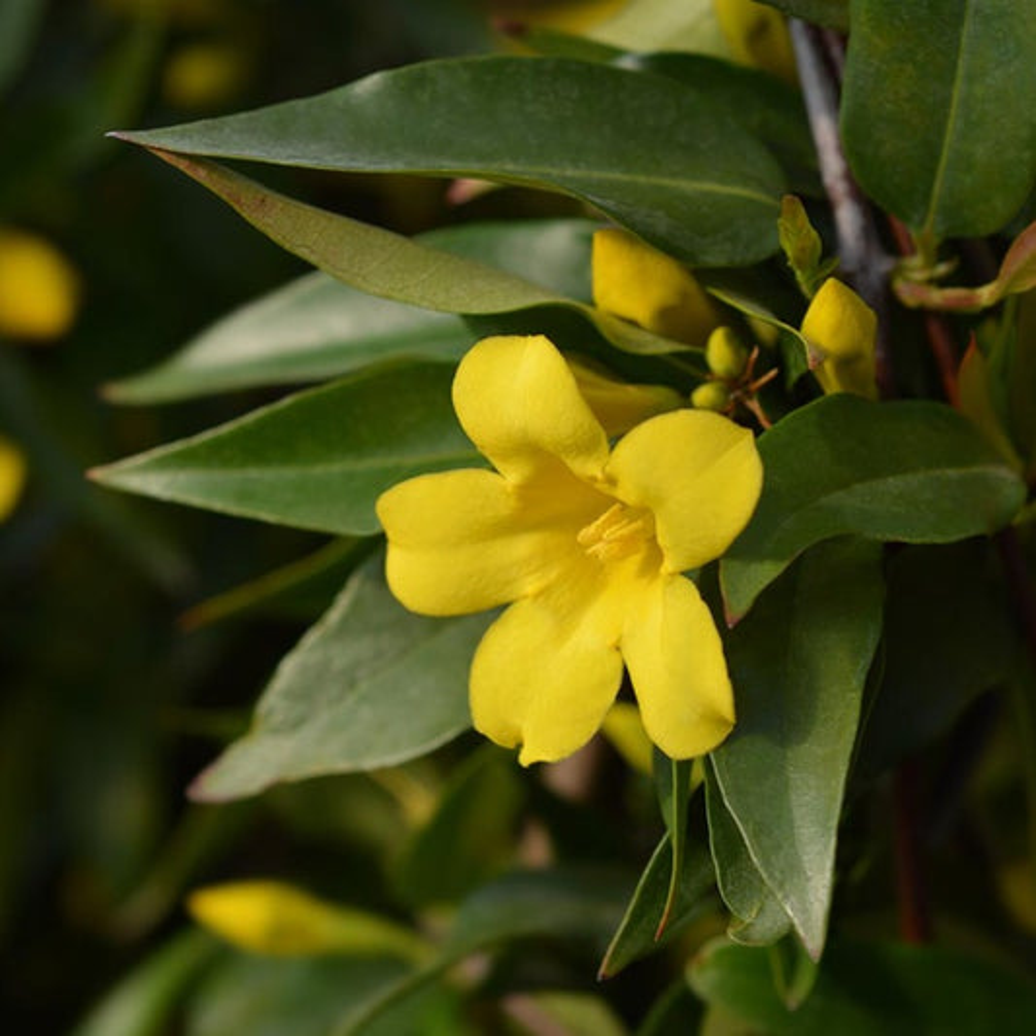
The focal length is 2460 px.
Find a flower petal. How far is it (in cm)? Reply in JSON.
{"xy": [469, 541], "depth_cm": 17.5}
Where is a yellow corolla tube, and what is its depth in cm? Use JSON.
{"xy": [576, 554], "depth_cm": 17.9}
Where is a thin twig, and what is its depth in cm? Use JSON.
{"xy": [842, 191], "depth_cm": 19.0}
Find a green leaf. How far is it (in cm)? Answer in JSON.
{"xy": [529, 144], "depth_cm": 18.4}
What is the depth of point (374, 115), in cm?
18.1
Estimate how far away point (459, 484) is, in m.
0.174
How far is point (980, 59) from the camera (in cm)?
17.6
